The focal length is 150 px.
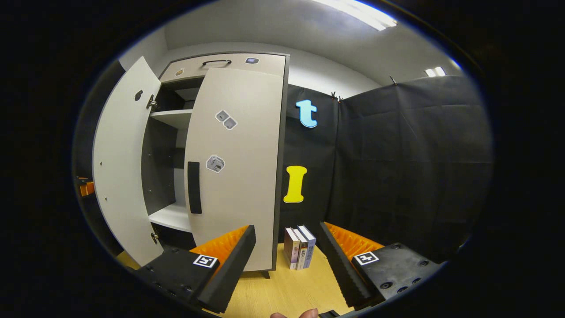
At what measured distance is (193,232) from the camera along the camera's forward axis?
1.074ft

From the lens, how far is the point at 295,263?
0.528 metres

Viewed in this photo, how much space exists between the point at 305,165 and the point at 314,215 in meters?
0.517

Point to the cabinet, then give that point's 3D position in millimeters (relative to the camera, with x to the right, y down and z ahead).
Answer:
(220, 66), at (-226, -393, 360)

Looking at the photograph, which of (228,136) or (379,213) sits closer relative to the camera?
(228,136)

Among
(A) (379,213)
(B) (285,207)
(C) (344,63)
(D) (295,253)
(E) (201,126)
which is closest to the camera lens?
(E) (201,126)

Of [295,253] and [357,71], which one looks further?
[357,71]

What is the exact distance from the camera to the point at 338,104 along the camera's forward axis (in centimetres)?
123.4

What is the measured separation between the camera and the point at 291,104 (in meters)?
1.059

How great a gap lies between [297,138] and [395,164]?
0.750 meters

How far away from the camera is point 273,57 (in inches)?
15.89

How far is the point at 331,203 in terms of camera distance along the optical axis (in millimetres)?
1157

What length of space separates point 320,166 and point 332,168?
13.6 centimetres

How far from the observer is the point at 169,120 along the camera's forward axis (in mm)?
418

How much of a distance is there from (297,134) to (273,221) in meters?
0.814

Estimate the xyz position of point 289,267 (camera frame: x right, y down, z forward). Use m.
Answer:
(0.031, 0.616, 0.533)

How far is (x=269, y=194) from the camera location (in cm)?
40.0

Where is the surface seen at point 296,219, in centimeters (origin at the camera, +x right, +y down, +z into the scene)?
(11.2, 53.1, 107.3)
